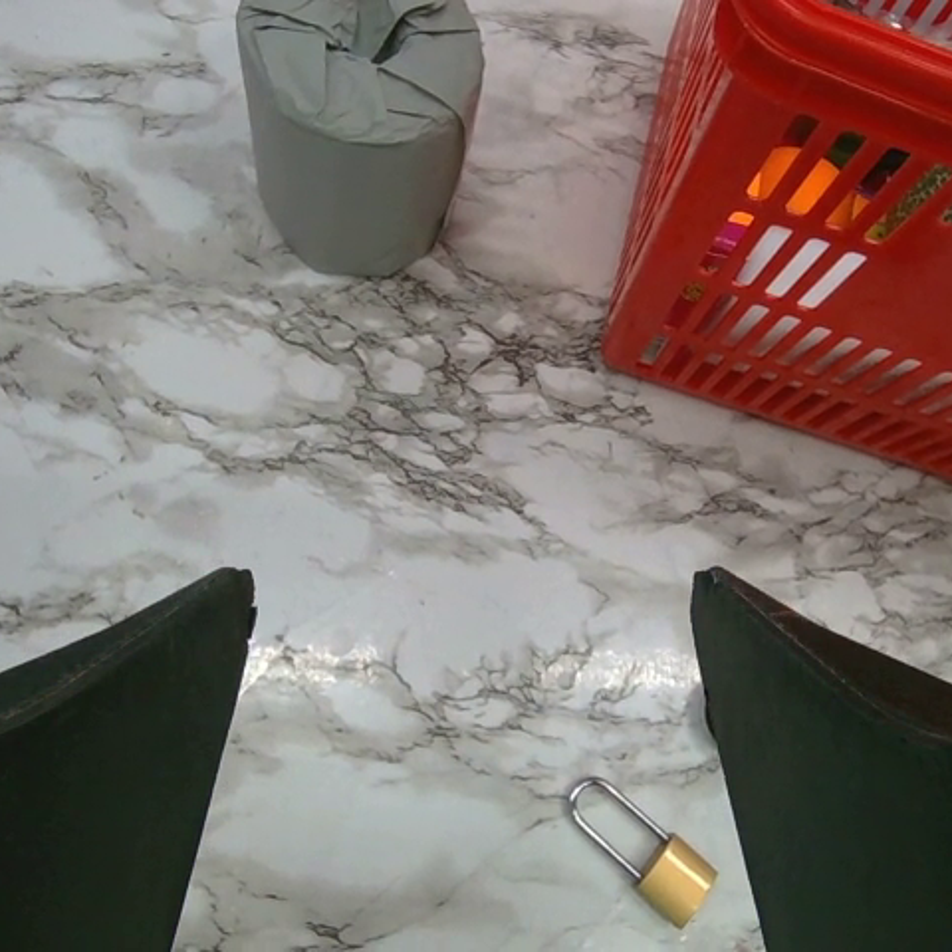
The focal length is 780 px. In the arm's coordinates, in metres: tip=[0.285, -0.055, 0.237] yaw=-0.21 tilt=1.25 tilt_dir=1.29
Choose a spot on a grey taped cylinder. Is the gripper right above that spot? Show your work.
Grey taped cylinder: pixel (359, 129)
Going straight down, the gripper lands at: (385, 697)
Gap right in the image: about -0.030 m
Gap up in the image: about 0.213 m
Image right, in the arm's axes = (cos(yaw), sin(yaw)) = (cos(-0.21), sin(-0.21)) = (0.978, -0.208)
Image up, in the arm's axes = (-sin(yaw), cos(yaw)) = (0.208, 0.978)
Move = gap right * image right + gap up * image up = -0.030 * (0.978, -0.208) + 0.213 * (0.208, 0.978) = (0.015, 0.215) m
Target = tip + move = (0.285, -0.055) + (0.015, 0.215) = (0.300, 0.160) m
Distance to move = sqrt(0.015^2 + 0.215^2) = 0.216 m
Lined up (within 0.02 m)? 0.216 >= 0.02, so no
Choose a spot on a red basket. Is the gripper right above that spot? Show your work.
Red basket: pixel (814, 340)
Going straight down, the gripper lands at: (385, 697)
Gap right in the image: about 0.177 m
Gap up in the image: about 0.151 m
Image right, in the arm's axes = (cos(yaw), sin(yaw)) = (cos(-0.21), sin(-0.21)) = (0.978, -0.208)
Image up, in the arm's axes = (-sin(yaw), cos(yaw)) = (0.208, 0.978)
Move = gap right * image right + gap up * image up = 0.177 * (0.978, -0.208) + 0.151 * (0.208, 0.978) = (0.205, 0.111) m
Target = tip + move = (0.285, -0.055) + (0.205, 0.111) = (0.490, 0.056) m
Distance to move = sqrt(0.205^2 + 0.111^2) = 0.233 m
Lined up (within 0.02 m)? 0.233 >= 0.02, so no
